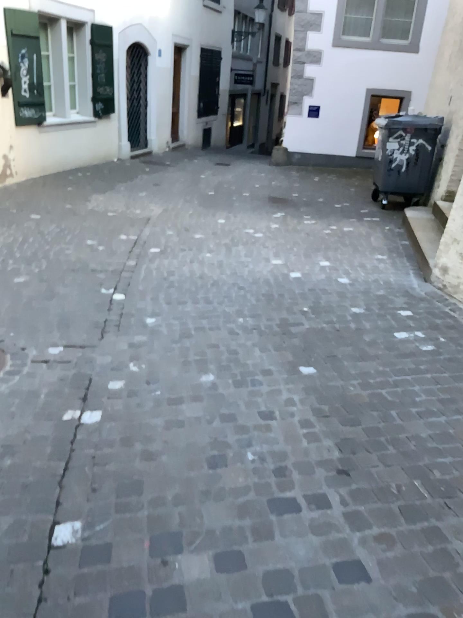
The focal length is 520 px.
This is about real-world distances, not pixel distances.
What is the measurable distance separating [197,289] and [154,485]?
248 cm

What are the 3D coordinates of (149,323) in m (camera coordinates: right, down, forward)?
(-0.57, 0.15, 3.63)

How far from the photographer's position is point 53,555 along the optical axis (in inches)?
64.6

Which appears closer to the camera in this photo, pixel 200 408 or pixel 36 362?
pixel 200 408

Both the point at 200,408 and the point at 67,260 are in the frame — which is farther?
the point at 67,260

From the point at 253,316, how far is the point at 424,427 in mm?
1657

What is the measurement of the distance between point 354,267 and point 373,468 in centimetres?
313

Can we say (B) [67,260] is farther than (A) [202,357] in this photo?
Yes

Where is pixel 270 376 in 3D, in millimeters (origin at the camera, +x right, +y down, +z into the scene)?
(220, 413, 2865)

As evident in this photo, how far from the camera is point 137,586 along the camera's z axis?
1.52 m

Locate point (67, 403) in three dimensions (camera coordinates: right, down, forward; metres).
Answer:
(-0.82, 0.50, 2.58)

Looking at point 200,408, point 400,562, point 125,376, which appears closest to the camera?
point 400,562

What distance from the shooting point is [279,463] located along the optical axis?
2105mm

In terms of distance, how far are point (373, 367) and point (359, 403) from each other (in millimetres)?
458

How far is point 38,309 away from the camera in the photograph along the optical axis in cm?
381

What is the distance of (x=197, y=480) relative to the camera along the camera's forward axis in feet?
6.60

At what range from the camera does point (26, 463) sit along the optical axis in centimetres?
209

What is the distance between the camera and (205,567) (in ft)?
5.25

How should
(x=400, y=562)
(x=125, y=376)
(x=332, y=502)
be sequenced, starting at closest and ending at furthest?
1. (x=400, y=562)
2. (x=332, y=502)
3. (x=125, y=376)

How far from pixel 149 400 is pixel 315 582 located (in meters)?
1.31

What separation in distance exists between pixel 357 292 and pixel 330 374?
157 cm

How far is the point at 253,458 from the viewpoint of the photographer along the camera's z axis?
7.03ft

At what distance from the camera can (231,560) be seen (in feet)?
5.34
